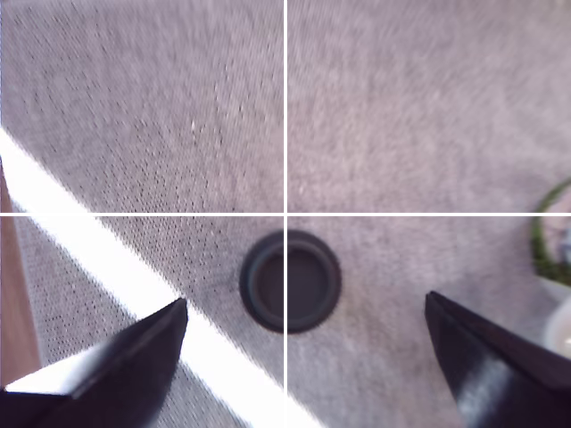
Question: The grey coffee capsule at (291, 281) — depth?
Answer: From the look of it, the grey coffee capsule at (291, 281) is 13.9 cm from the camera.

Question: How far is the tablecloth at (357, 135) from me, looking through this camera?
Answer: In this image, the depth of the tablecloth at (357, 135) is roughly 17.9 cm.

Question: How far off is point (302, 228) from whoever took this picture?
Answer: Point (302, 228) lies at roughly 17.8 cm from the camera.

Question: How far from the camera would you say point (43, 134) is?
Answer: The estimated depth of point (43, 134) from the camera is 16.4 cm.

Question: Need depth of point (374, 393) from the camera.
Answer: From the viewpoint of this photo, point (374, 393) is 18.6 cm away.

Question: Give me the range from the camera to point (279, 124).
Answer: The camera is separated from point (279, 124) by 17.5 cm.

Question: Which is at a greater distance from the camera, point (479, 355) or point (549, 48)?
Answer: Given point (479, 355) and point (549, 48), the farther one from the lens is point (549, 48).

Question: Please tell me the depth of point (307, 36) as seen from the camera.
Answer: The depth at point (307, 36) is 17.5 cm.

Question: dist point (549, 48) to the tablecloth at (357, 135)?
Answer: The Euclidean distance from point (549, 48) to the tablecloth at (357, 135) measures 10.1 cm.

